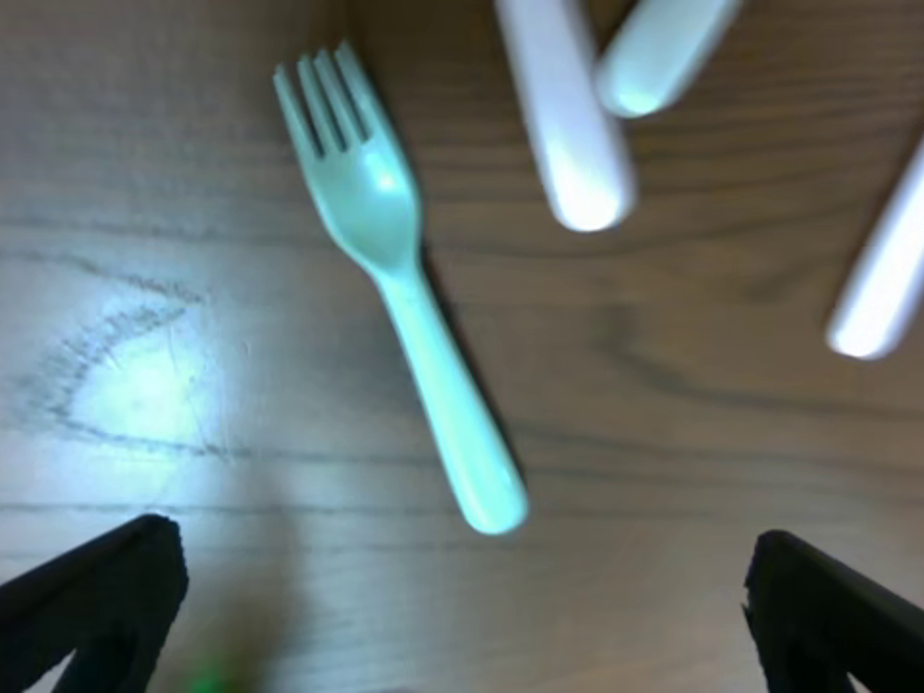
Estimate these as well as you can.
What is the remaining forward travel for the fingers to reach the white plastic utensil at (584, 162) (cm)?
About 11 cm.

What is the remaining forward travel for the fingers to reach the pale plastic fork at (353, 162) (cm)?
About 9 cm.

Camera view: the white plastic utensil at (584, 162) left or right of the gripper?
Right.

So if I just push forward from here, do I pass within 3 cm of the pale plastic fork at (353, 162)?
No

